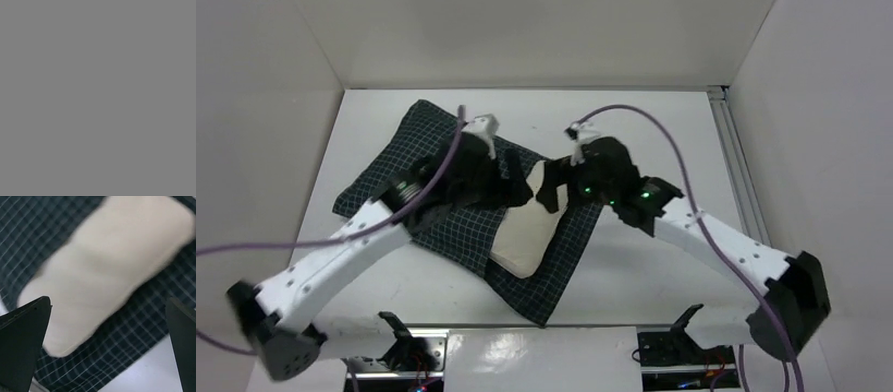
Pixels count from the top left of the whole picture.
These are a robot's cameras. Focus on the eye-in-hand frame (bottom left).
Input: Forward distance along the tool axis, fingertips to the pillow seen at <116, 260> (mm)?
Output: Approx. 108 mm.
